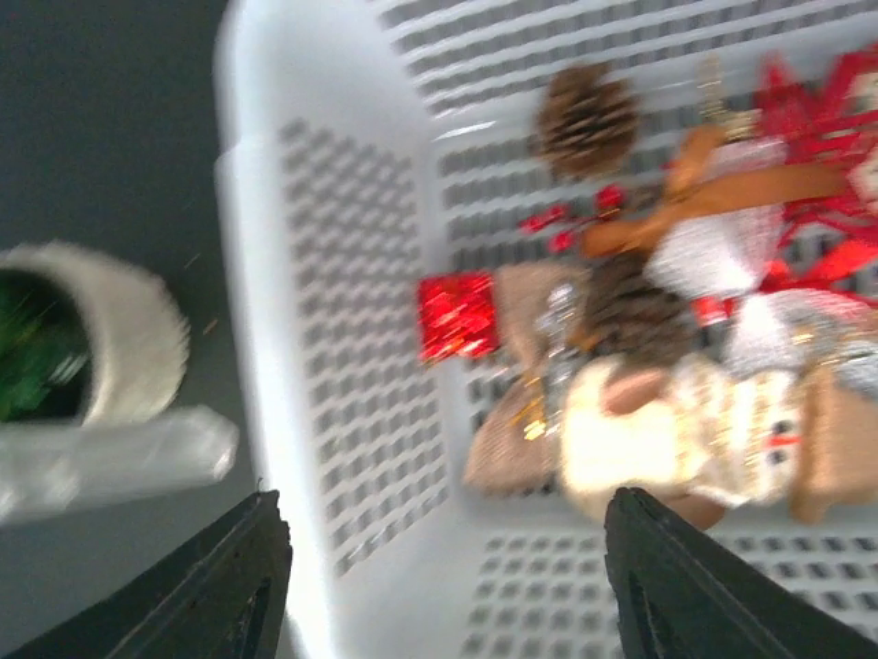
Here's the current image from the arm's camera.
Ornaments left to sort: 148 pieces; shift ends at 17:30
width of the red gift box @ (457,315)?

3 centimeters.

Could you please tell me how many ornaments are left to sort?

148 pieces

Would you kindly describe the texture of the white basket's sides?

The sides are perforated with rows of small slots.

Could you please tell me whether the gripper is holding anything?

No, the gripper's black fingers are open and nothing is held between them.

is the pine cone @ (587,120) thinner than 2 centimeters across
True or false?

False.

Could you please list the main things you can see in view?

White basket, pine cones, shiny red square, burlap pieces, cream plush-like item, red and brown ribbons, pale cup-like container, black gripper fingers

